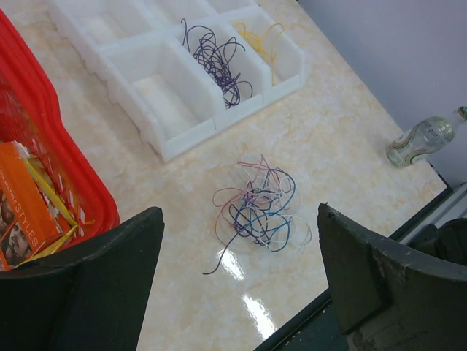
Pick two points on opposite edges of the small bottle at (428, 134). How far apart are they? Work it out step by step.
Actual size ≈ 6.7 cm
Endpoints: (421, 121), (437, 150)
Size in the image = √((437 - 421)² + (150 - 121)²) = 33 px
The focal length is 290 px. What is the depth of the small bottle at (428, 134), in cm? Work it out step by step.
Distance = focal length × actual size / size in the image = 290 × 6.7 / 33 = 58.9 cm
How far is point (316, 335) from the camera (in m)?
0.410
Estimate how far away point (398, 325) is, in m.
0.072
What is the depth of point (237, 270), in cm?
41.8
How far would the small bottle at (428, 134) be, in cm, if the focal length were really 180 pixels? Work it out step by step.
Distance = focal length × actual size / size in the image = 180 × 6.7 / 33 = 36.5 cm
